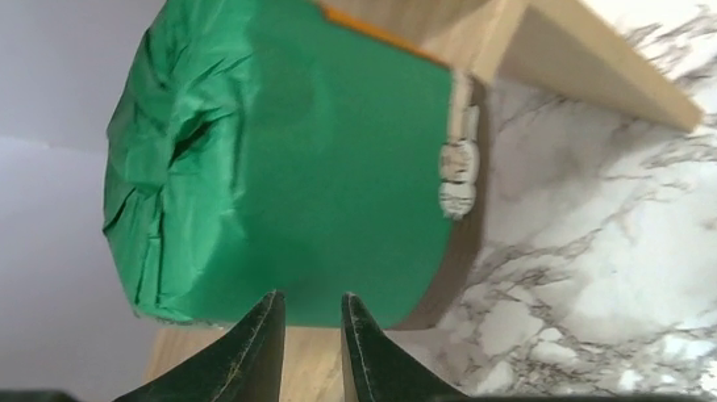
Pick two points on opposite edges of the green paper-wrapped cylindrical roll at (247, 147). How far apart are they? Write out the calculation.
True size ≈ 12.2 cm
Edges: (109, 145), (439, 152)
Size in the image = √((439 - 109)² + (152 - 145)²) = 330 px
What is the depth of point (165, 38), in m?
0.17
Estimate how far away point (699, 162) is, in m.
0.33
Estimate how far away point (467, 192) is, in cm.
17.9
